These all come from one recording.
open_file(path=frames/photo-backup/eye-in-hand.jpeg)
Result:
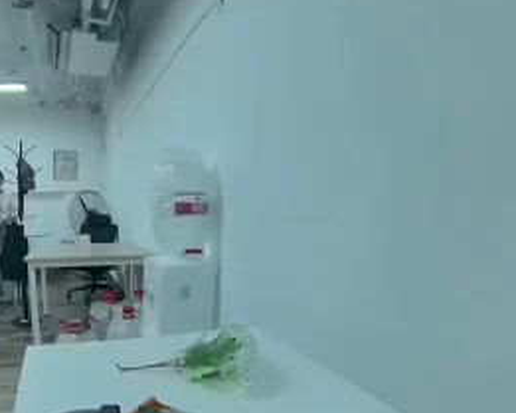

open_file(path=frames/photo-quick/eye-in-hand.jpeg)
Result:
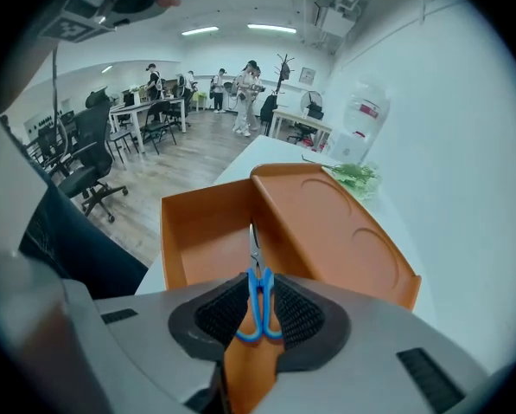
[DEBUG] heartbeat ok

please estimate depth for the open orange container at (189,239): roughly 0.5 ft
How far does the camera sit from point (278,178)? roughly 0.6 ft
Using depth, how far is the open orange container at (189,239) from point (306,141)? roughly 6.5 ft
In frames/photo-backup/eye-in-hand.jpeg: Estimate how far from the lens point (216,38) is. roughly 4.9 ft
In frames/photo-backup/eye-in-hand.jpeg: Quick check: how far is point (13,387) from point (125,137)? roughly 9.8 ft
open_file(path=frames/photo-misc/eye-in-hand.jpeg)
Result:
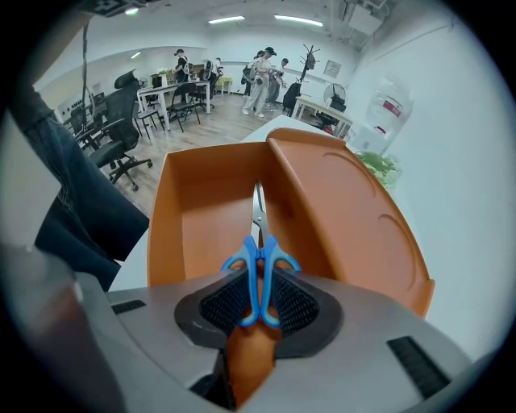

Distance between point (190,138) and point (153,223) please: roughly 7.1 ft
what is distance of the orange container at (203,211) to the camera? roughly 0.5 ft
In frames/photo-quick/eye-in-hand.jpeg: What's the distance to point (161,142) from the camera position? roughly 6.7 ft
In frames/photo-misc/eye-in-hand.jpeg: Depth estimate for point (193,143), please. roughly 5.1 ft
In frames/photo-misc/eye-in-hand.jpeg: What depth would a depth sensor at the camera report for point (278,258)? roughly 0.4 ft
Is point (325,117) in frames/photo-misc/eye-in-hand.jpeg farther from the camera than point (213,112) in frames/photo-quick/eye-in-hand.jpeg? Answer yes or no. no
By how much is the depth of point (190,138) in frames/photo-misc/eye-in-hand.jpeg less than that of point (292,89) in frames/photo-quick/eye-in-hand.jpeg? 5.9 ft
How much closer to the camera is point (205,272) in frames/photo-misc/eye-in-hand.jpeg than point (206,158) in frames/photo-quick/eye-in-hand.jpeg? 5.7 ft
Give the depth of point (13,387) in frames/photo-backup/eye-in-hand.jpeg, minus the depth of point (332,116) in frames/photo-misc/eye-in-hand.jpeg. -0.8 ft
